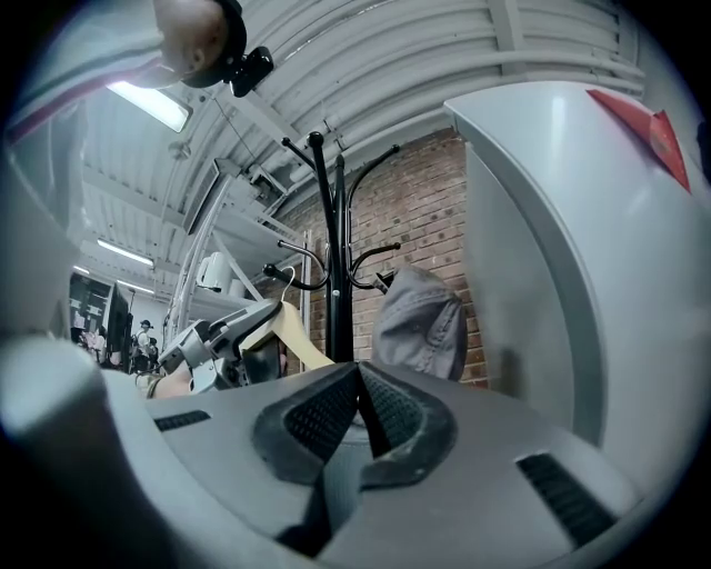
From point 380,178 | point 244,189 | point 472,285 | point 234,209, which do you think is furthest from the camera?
point 244,189

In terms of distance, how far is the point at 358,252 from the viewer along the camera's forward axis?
3.205ft

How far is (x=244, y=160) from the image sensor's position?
1.285 meters

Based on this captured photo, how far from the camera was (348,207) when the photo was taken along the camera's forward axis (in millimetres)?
377

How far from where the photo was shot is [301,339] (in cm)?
20.1

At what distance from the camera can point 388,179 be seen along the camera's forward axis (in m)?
1.012

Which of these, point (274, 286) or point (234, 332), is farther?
point (274, 286)

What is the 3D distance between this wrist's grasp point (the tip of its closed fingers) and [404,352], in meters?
0.099

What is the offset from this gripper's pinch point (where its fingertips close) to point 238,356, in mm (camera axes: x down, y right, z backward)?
(49, -156, -85)

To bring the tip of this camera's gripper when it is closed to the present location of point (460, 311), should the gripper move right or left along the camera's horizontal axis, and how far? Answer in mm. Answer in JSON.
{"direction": "right", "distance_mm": 128}

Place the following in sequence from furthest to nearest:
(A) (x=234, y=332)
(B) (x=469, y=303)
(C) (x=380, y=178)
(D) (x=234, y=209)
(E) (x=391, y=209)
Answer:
(C) (x=380, y=178) > (E) (x=391, y=209) > (D) (x=234, y=209) > (B) (x=469, y=303) > (A) (x=234, y=332)

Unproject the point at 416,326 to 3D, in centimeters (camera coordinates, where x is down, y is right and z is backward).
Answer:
(5.1, 6.7, -18.3)

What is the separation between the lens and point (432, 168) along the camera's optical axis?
0.857 m

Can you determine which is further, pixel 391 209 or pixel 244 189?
pixel 244 189

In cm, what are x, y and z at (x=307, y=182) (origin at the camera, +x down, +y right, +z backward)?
(-96.1, -48.3, -145.6)

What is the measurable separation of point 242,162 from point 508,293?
2.155 metres

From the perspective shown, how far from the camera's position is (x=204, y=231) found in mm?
533

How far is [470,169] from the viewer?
8.26 inches

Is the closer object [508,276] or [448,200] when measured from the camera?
[508,276]

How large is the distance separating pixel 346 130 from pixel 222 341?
1.425 m

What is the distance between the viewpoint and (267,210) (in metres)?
1.475

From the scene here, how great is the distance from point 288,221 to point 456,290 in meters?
1.547

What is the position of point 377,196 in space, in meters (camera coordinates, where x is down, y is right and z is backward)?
(-0.559, 0.131, -1.020)

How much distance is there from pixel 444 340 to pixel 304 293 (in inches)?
35.55

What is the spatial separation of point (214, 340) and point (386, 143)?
149.0 centimetres

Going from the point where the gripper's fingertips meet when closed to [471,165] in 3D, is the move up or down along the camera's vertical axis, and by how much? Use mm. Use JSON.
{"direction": "up", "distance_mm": 232}

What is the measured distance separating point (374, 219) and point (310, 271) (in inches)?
20.39
